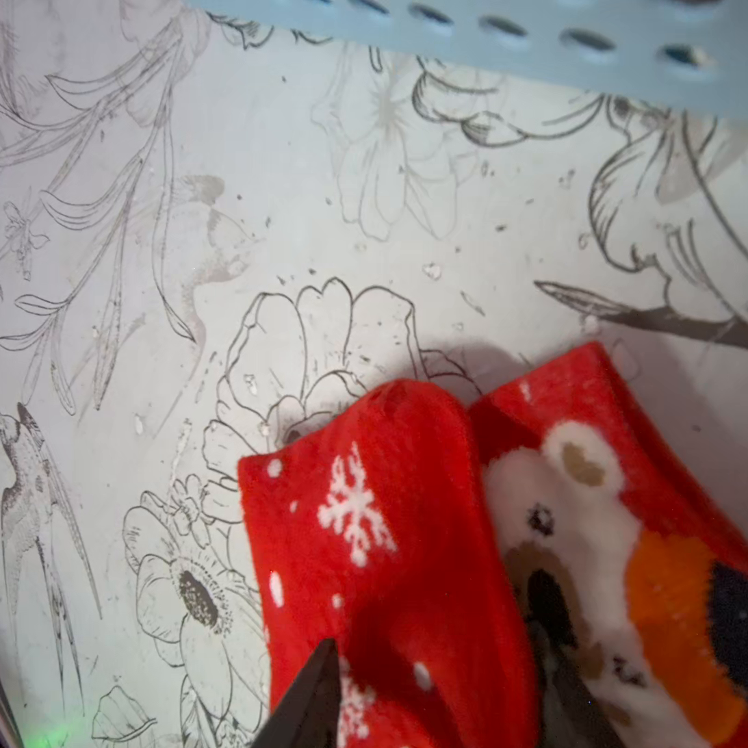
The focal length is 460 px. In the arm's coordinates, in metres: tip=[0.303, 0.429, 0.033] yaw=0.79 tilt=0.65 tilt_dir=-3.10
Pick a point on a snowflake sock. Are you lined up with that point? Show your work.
Snowflake sock: at (378, 566)
Spot straight below the gripper: (435, 665)
Gap right in the image ~ -0.011 m
Gap up in the image ~ 0.018 m
Image right, in the arm's axes = (cos(yaw), sin(yaw)) = (cos(0.79), sin(0.79)) = (0.704, 0.710)
Image up, in the arm's axes = (-sin(yaw), cos(yaw)) = (-0.710, 0.704)
Move = gap right * image right + gap up * image up = -0.011 * (0.704, 0.710) + 0.018 * (-0.710, 0.704) = (-0.021, 0.005) m
Target = tip + move = (0.303, 0.429) + (-0.021, 0.005) = (0.282, 0.434) m
Distance to move = sqrt((-0.021)**2 + 0.005**2) = 0.022 m
Lined up (within 0.02 m)? 0.022 >= 0.02, so no
